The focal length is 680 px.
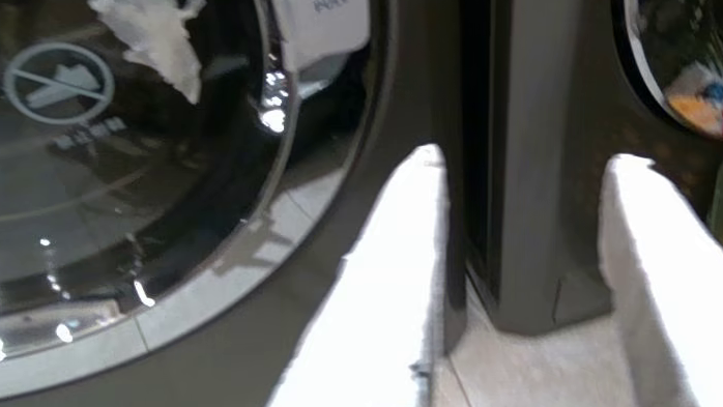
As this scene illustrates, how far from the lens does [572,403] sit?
0.820 metres

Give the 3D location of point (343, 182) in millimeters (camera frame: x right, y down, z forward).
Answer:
(-13, -16, 542)

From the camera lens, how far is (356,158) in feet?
1.738

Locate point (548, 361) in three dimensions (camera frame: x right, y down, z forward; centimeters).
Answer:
(24.6, 21.0, 86.1)

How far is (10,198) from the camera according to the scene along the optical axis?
1.596ft

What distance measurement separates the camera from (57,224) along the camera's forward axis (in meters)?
0.514

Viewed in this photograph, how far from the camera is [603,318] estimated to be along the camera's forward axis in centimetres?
88.4

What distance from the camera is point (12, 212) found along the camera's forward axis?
49.6cm

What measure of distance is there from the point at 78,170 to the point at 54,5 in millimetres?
121

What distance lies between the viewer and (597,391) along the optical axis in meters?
0.822

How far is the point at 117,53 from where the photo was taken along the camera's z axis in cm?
42.5

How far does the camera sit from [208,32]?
1.395ft

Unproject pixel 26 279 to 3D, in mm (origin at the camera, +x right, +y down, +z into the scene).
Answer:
(-249, 58, 547)
